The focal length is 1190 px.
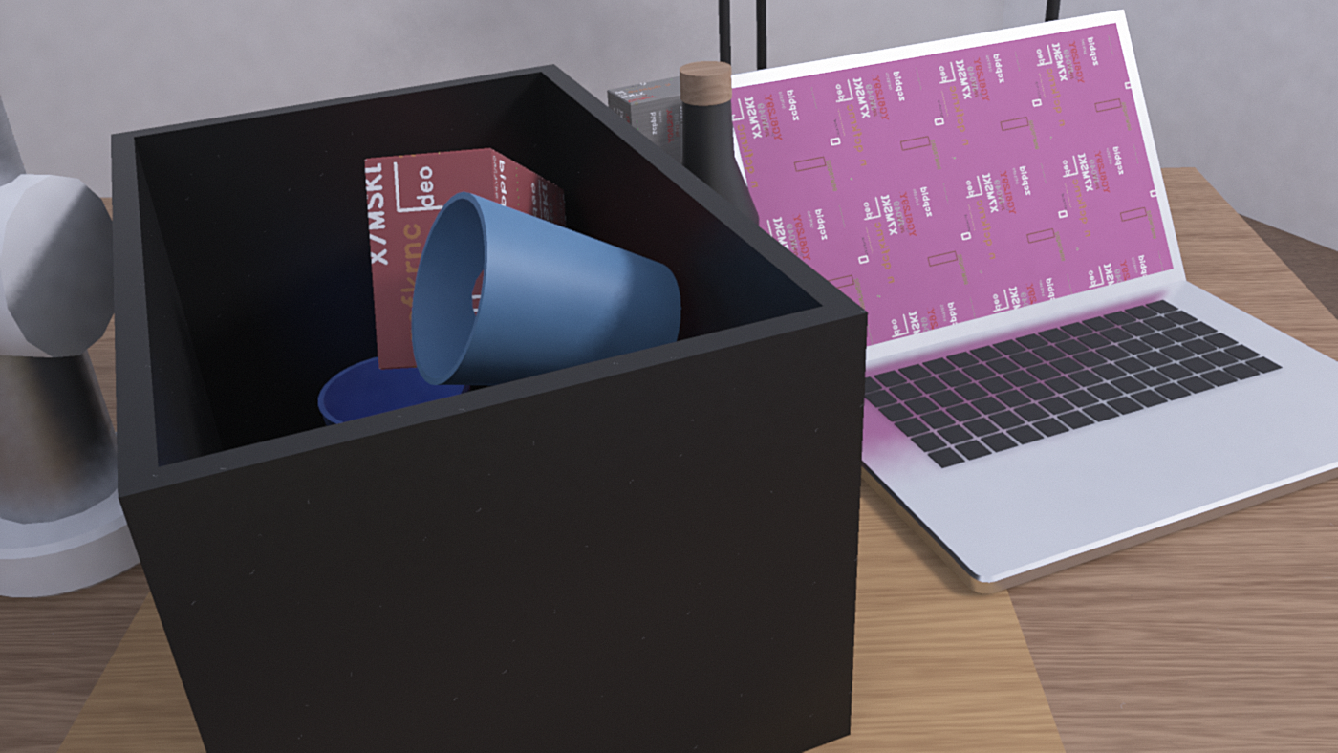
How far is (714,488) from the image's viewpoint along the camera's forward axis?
1.478 feet

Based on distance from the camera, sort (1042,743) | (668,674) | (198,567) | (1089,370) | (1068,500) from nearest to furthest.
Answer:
(198,567), (668,674), (1042,743), (1068,500), (1089,370)

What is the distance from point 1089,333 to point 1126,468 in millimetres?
166

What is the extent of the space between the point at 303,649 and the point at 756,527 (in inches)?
6.84

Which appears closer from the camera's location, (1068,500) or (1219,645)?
(1219,645)

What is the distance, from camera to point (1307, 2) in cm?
281.9

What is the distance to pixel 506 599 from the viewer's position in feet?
1.431

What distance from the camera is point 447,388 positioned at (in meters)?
0.710

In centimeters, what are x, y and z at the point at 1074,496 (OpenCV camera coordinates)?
(23.1, 6.8, 68.0)

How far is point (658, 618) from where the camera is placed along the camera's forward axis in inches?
18.51

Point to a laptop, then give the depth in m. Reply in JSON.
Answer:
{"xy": [1026, 299], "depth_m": 0.864}

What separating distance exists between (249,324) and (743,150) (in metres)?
0.338

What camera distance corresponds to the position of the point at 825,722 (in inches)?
21.28

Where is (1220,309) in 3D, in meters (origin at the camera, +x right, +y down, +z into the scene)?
(0.400, -0.049, 0.863)

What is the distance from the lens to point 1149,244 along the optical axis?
898mm

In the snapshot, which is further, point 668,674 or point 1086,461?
point 1086,461

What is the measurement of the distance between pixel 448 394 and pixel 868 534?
259 mm

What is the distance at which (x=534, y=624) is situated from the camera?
1.466ft
